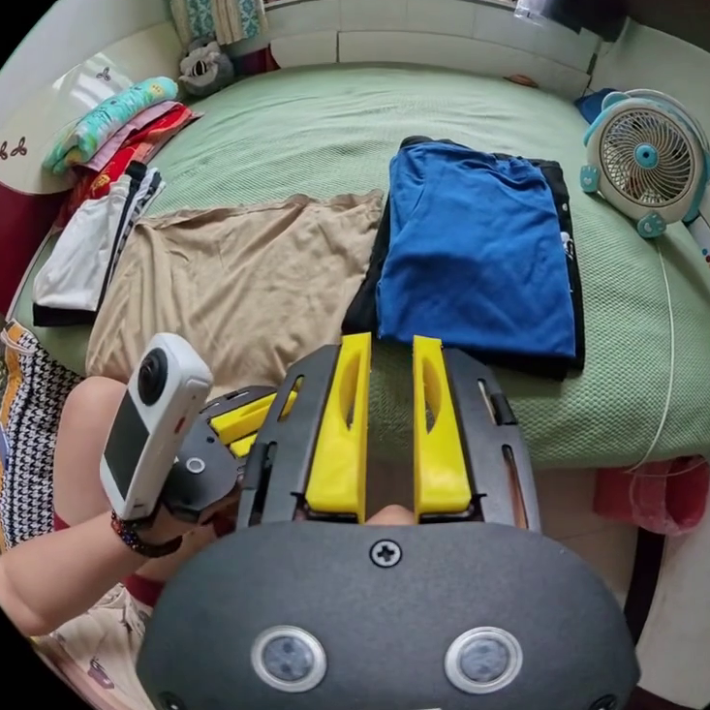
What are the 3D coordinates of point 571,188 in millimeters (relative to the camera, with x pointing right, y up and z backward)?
(466, 373, -399)

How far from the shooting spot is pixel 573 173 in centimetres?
42.2

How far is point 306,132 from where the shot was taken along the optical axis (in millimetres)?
560

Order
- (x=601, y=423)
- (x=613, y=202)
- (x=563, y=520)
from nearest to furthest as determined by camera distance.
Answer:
1. (x=601, y=423)
2. (x=613, y=202)
3. (x=563, y=520)

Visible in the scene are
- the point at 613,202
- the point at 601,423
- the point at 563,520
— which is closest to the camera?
the point at 601,423

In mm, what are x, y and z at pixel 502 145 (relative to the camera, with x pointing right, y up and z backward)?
(339, 513, -471)

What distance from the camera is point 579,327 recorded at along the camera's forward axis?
271mm

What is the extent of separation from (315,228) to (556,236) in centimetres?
35.4

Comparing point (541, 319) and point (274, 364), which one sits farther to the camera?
point (274, 364)

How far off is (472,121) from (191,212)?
75.7cm

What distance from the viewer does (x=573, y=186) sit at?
40.2 centimetres

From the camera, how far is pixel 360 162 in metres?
0.48

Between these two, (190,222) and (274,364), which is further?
(190,222)

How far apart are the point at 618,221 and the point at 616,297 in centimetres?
23.7

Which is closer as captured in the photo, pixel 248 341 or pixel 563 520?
pixel 248 341

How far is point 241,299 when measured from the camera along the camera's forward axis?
0.37 m

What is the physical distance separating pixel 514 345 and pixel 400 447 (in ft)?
0.59

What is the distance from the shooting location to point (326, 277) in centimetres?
37.1

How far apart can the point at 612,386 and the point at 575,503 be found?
0.66 metres

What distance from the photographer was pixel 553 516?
0.60 meters

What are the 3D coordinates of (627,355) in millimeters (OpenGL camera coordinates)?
(391, -5, -262)

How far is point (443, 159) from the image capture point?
1.036ft

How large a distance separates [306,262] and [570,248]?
0.38 meters
